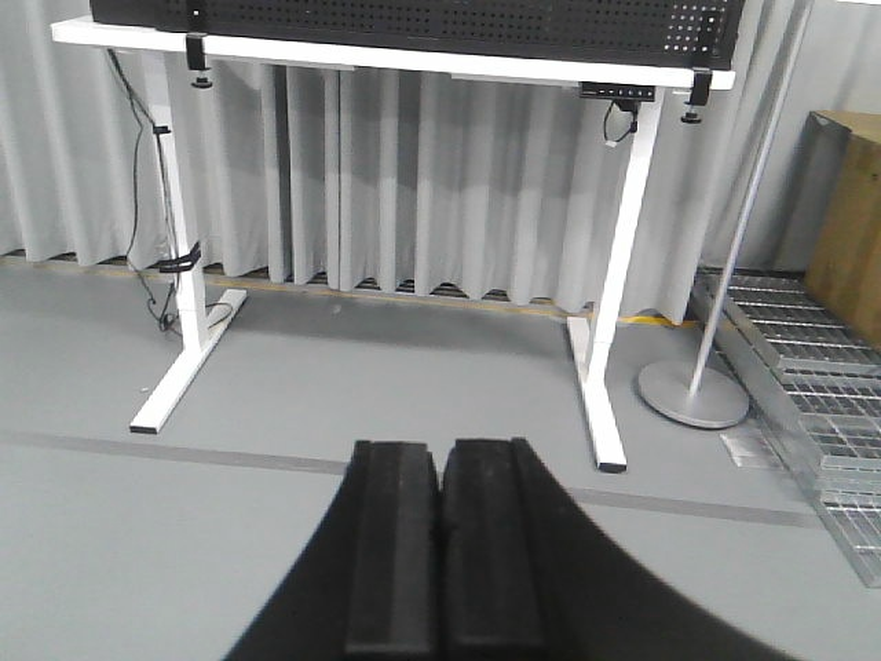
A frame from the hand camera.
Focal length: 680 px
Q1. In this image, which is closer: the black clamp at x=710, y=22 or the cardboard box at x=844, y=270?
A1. black clamp

